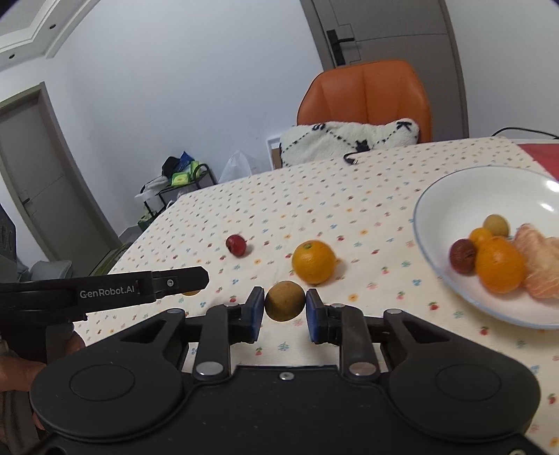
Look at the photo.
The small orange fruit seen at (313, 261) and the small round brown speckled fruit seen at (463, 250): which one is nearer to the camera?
The small round brown speckled fruit
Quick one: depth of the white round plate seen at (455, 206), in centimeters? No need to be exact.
22 cm
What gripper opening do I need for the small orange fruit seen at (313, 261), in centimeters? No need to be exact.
4 cm
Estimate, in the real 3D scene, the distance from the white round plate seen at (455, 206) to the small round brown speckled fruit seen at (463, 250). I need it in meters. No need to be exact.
0.08 m
